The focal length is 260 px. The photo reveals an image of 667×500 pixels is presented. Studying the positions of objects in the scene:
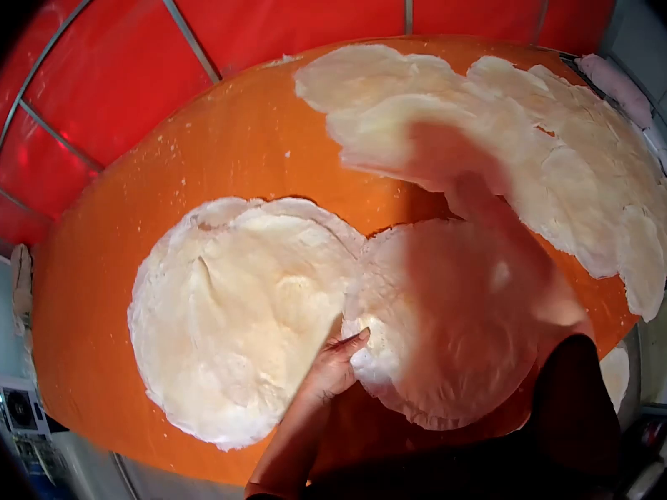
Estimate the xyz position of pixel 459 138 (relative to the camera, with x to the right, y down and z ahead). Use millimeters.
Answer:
(285, -256, 493)

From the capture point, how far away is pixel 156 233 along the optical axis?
1.985 feet

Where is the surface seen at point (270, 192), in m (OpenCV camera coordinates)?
(-0.138, -0.126, 0.540)

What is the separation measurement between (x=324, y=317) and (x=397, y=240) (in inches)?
7.32

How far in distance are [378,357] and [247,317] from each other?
0.767ft

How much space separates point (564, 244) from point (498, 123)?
14.04 inches

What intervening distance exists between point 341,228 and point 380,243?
3.31 inches

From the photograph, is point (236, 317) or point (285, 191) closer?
point (236, 317)

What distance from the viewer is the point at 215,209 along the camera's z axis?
525 millimetres

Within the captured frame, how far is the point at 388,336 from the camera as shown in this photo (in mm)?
340

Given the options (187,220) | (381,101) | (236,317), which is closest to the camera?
(236,317)

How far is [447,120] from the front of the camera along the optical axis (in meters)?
0.52

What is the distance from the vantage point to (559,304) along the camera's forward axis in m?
0.23

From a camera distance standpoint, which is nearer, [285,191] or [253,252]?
[253,252]

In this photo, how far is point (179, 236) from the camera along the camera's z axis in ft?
1.60

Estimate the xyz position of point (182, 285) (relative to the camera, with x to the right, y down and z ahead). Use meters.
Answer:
(-0.308, 0.072, 0.454)

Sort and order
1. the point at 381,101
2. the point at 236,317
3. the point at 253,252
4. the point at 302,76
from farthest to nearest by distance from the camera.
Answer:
the point at 302,76
the point at 381,101
the point at 253,252
the point at 236,317

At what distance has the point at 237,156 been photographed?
58.9 centimetres

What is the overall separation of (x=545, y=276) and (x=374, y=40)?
93.8 centimetres

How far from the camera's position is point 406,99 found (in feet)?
1.84

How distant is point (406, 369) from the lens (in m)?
0.32

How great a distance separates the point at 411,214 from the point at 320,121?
1.108 feet
